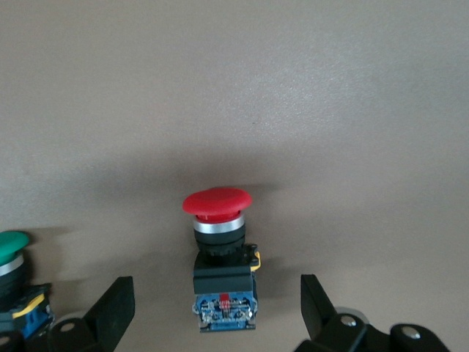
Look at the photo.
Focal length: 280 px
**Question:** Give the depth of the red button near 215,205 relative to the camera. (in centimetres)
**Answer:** 15.5 cm

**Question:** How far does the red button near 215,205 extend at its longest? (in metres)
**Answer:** 0.037 m

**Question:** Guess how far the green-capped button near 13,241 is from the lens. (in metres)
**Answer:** 0.173 m

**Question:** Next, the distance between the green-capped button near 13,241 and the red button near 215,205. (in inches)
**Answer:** 5.1 in

